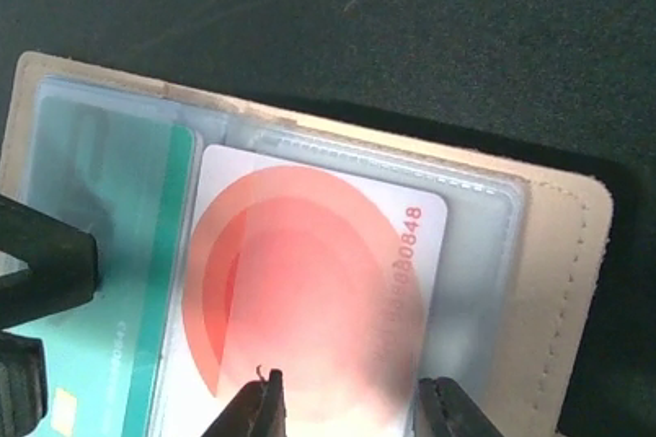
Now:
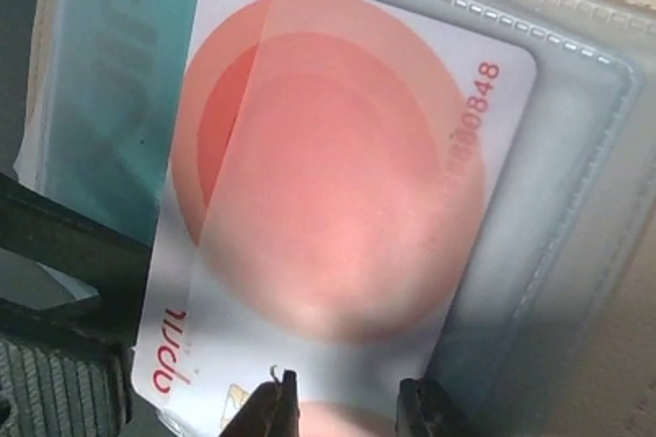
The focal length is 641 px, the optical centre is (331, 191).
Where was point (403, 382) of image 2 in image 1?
on the gripper
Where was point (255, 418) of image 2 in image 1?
on the gripper
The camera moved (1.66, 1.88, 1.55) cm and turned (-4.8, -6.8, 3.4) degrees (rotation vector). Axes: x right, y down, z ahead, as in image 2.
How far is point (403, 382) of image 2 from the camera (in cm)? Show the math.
Same point in image 1: it moves with the camera, so can't triangulate
Depth by eye ~ 8.9 cm
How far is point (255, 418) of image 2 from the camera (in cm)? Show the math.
Same point in image 1: it moves with the camera, so can't triangulate
Depth by eye ~ 7.7 cm
